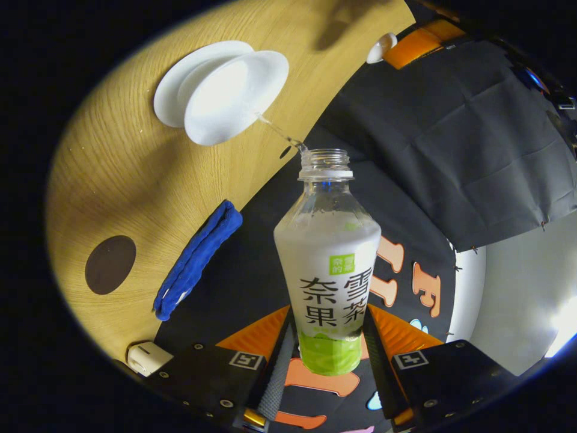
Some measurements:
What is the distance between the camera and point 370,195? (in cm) around 74.0 cm
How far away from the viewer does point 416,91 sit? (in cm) around 52.5 cm
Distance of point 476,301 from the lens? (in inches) around 33.9 in
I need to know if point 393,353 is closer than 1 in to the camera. no
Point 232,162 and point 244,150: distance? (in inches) around 1.2 in
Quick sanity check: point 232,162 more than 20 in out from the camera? no
